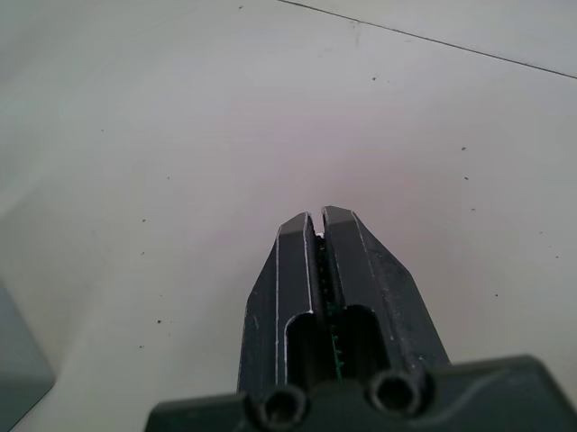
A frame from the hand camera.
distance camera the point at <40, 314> 11.9 cm.
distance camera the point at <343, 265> 6.8 cm.
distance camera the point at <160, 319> 11.0 cm.
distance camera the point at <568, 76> 14.7 cm.
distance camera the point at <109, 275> 12.3 cm.
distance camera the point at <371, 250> 7.1 cm.
